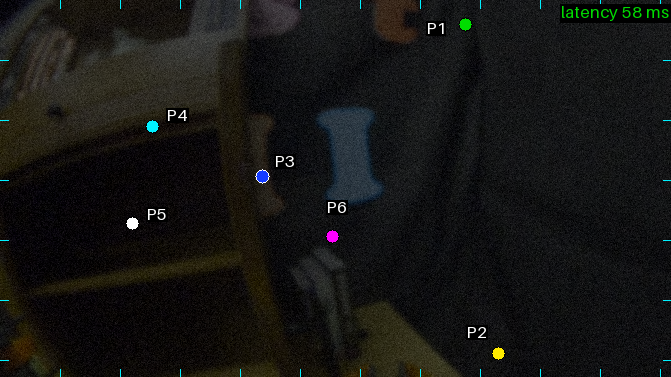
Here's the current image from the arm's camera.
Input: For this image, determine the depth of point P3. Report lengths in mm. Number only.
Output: 809
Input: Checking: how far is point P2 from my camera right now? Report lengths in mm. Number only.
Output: 873
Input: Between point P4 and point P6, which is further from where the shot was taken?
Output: point P6
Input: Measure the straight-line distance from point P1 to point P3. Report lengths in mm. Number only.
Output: 923
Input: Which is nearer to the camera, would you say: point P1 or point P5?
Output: point P5
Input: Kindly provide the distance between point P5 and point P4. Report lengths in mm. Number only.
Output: 410
